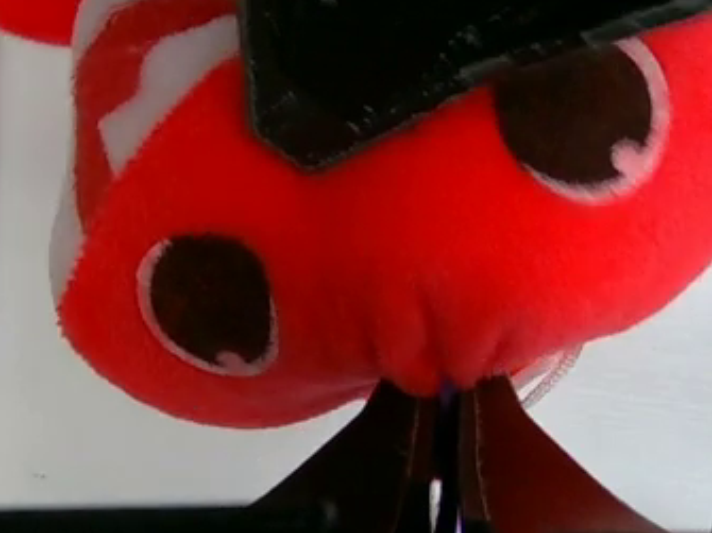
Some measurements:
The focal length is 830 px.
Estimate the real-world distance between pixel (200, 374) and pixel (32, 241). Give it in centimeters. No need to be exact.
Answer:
23
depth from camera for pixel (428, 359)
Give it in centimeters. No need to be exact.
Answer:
11
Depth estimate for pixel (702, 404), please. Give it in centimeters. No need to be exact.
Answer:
32
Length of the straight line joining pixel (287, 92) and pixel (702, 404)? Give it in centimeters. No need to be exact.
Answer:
28
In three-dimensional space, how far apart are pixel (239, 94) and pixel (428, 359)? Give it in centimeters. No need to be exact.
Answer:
4
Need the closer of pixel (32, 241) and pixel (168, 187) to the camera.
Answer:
pixel (168, 187)
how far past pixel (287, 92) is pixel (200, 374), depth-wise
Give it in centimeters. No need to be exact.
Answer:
3
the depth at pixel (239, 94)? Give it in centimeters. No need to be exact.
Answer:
10
